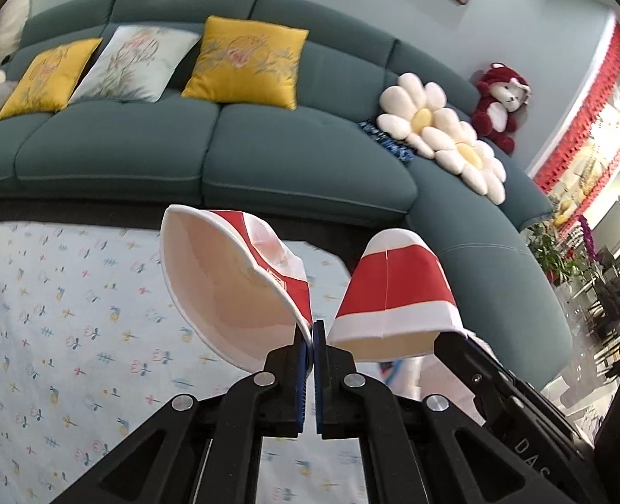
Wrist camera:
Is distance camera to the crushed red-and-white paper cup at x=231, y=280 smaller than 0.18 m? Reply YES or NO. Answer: YES
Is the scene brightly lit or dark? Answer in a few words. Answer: Brightly lit
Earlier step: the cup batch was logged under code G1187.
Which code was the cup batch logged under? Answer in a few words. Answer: Code G1187
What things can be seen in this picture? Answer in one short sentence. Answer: A black gripper, red-and-white paper cups, a patterned tablecloth, and a green sofa with cushions and a plush toy.
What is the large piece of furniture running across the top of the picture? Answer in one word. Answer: Sofa
